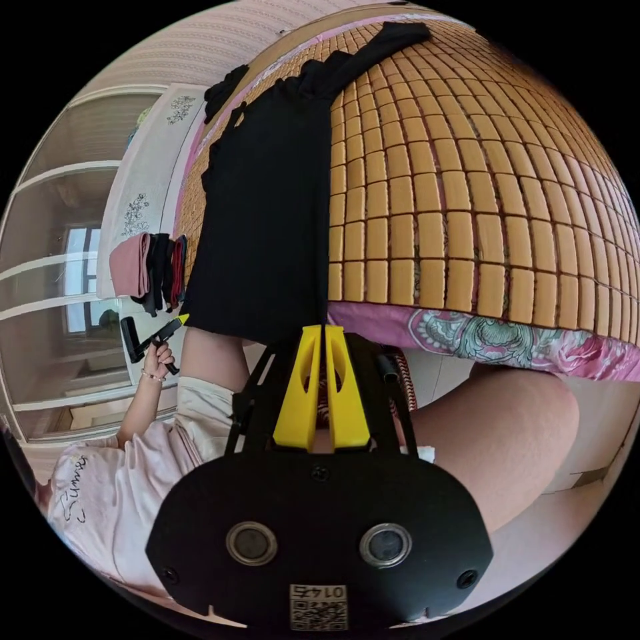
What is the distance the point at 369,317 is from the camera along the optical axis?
0.550ft

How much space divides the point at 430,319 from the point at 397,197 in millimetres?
102

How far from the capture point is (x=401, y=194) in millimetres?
121

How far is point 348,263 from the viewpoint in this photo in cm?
16.3

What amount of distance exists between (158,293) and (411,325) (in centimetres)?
79.6

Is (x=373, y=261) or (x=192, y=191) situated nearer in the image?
(x=373, y=261)

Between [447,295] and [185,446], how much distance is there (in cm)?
41.8

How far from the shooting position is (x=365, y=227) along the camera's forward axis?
14.8 centimetres

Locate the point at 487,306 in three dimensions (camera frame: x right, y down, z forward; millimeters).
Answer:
(113, -14, 96)

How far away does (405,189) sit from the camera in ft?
0.387

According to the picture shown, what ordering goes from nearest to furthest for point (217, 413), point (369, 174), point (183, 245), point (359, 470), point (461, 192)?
1. point (359, 470)
2. point (461, 192)
3. point (369, 174)
4. point (217, 413)
5. point (183, 245)

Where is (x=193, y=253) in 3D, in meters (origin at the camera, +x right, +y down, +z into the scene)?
(-0.422, -0.243, 0.505)

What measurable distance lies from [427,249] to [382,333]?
8.5 centimetres

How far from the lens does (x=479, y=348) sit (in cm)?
11.7

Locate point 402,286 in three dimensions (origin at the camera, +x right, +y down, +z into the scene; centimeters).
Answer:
(6.4, -3.1, 13.5)

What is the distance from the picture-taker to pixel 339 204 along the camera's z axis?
0.527ft

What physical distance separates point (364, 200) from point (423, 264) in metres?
0.080

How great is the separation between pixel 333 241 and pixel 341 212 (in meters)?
0.030

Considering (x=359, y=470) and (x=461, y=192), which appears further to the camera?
(x=461, y=192)

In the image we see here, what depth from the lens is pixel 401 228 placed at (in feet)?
0.416

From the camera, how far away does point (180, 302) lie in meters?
0.630

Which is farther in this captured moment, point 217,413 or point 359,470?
point 217,413

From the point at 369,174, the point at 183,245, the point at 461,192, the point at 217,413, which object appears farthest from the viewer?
the point at 183,245
